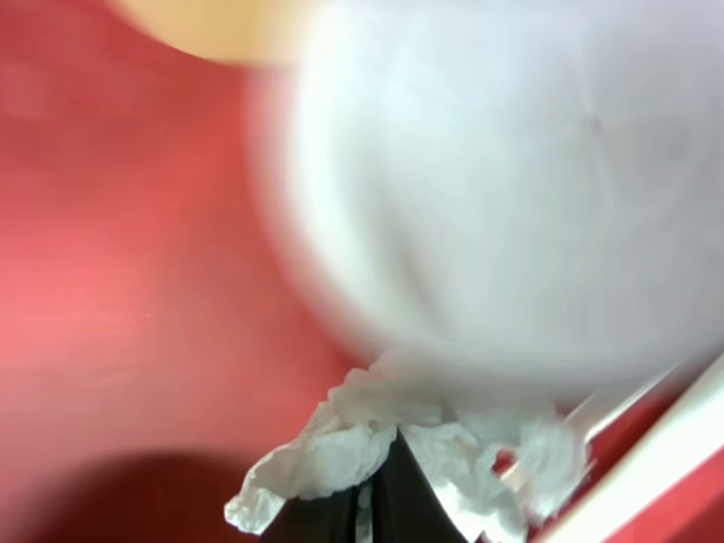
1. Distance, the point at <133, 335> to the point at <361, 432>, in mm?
approx 75 mm
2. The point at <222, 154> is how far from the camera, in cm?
Close to 12.1 cm.
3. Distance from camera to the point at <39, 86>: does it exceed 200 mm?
No.
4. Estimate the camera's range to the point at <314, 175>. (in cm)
Its depth is about 12.6 cm.
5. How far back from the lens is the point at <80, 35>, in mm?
Around 114 mm.
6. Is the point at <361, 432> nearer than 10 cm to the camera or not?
Yes.
